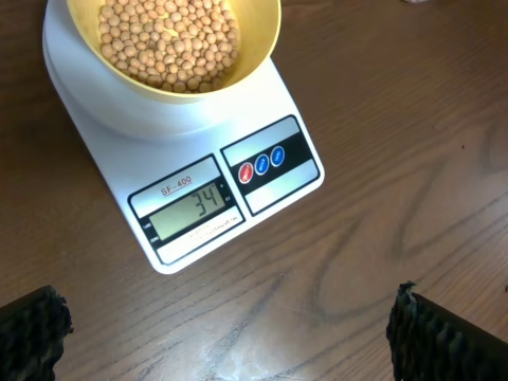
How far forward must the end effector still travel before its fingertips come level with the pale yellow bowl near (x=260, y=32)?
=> Still 16.5 centimeters.
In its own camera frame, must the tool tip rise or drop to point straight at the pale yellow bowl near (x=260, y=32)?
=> Head up to aim at the pale yellow bowl near (x=260, y=32).
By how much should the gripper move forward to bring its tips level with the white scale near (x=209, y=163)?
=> Roughly 15.7 centimeters ahead of the tips.
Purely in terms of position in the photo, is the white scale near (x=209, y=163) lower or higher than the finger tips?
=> In the photo, the white scale near (x=209, y=163) appears higher than the finger tips.
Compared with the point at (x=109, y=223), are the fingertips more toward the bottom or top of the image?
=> The fingertips are closer to the bottom edge than the point at (x=109, y=223).
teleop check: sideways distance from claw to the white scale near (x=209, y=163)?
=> About 1.6 centimeters left.
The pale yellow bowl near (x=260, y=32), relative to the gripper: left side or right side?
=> Going by the photo, right.
